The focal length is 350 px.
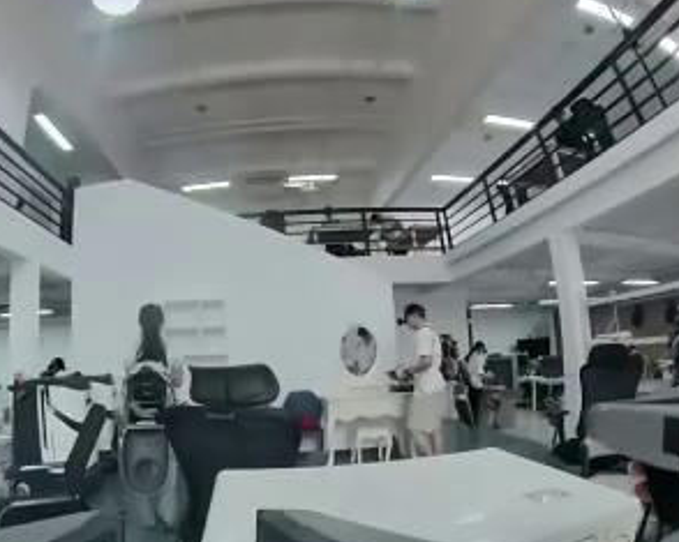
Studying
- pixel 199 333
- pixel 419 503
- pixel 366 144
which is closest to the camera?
pixel 419 503

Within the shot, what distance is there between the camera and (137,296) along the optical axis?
3641mm

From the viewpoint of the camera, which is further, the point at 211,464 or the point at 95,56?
the point at 95,56

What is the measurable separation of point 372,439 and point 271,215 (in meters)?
4.16

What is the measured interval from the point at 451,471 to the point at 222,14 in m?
6.36

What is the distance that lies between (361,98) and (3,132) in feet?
21.49

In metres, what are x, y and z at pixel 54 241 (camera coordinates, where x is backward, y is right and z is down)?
(-3.213, -3.280, -0.513)

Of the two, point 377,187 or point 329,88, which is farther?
point 377,187

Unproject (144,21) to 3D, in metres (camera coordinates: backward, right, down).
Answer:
(-4.363, -2.540, -4.033)

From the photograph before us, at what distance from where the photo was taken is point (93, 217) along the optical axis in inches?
148.98

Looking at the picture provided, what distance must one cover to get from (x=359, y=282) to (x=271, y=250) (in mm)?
1157

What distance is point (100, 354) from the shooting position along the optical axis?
130.97 inches

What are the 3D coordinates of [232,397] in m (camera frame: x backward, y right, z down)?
(-1.072, -0.338, 0.424)

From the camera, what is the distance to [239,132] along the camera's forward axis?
743.4 centimetres

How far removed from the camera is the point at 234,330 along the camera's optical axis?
388.6 cm

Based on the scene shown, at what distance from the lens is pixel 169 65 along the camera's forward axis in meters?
5.31

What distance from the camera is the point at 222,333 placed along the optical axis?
3.83 metres

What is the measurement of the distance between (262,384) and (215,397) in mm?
171

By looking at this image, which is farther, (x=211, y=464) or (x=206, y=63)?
(x=206, y=63)

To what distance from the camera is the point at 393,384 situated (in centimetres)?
424.5

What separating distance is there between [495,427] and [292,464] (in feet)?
22.34

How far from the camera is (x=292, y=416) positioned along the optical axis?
1.10m

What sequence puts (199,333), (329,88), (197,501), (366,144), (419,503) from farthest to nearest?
1. (366,144)
2. (329,88)
3. (199,333)
4. (197,501)
5. (419,503)
